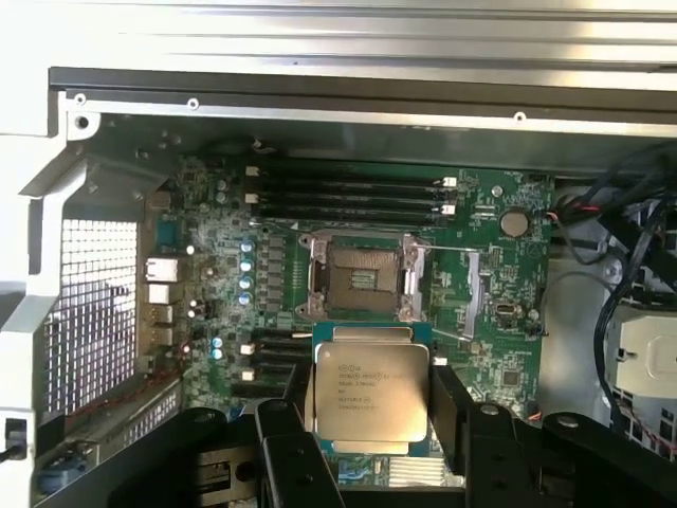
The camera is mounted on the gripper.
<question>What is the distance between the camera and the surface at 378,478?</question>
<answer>33.7cm</answer>
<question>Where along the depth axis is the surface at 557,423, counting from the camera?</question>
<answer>9.9cm</answer>
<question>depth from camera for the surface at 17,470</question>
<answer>19.0cm</answer>
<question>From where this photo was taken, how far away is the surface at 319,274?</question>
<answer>32.9cm</answer>
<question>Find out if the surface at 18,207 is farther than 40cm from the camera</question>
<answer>no</answer>
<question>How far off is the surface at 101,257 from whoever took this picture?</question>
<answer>25.4cm</answer>
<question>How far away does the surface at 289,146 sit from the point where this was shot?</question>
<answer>30.3cm</answer>
